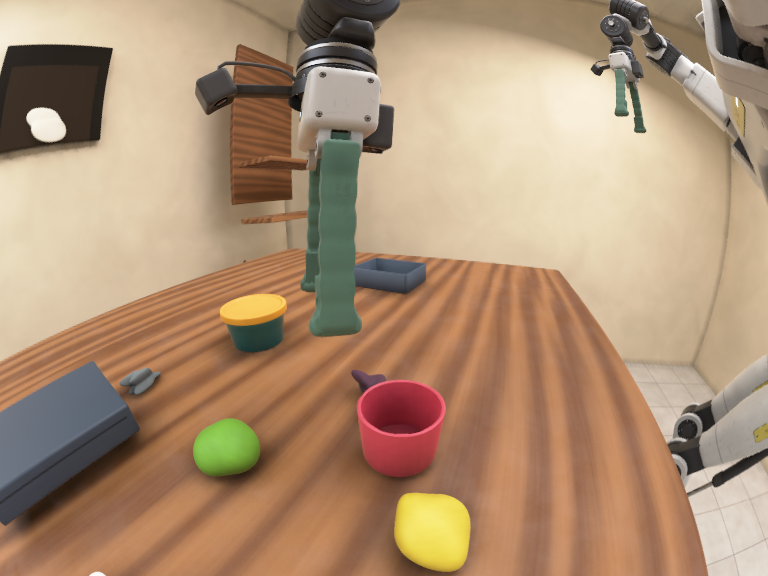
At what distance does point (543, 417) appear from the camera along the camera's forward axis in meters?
0.22

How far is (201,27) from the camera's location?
102.4 cm

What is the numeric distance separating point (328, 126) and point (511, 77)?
1871 mm

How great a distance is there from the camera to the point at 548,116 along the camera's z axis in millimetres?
1341

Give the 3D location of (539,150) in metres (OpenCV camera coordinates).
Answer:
(0.928, -0.820, 1.434)

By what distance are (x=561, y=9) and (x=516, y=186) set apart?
137.8 centimetres

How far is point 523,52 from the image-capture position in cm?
124.7

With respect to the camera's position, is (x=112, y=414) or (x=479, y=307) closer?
(x=112, y=414)

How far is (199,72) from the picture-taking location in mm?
1164

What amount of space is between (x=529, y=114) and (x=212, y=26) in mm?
2094

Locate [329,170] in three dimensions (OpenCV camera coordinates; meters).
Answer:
(-0.032, -0.069, 0.160)

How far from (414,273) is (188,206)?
1.50 m

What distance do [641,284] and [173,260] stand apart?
2.87 m

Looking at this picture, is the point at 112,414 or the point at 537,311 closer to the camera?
the point at 112,414

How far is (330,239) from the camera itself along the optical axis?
169 millimetres

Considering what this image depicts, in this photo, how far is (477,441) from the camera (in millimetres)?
206

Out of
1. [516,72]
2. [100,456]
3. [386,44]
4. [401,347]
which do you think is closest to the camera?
[100,456]

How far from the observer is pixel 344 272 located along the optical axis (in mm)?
176

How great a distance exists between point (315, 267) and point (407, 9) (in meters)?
2.25

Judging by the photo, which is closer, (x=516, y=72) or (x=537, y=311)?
(x=537, y=311)

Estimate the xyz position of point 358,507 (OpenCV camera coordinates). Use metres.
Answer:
(-0.017, 0.143, 0.152)

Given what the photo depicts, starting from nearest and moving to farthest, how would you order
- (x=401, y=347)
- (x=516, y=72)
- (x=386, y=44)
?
1. (x=401, y=347)
2. (x=516, y=72)
3. (x=386, y=44)

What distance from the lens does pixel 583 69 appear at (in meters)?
1.13
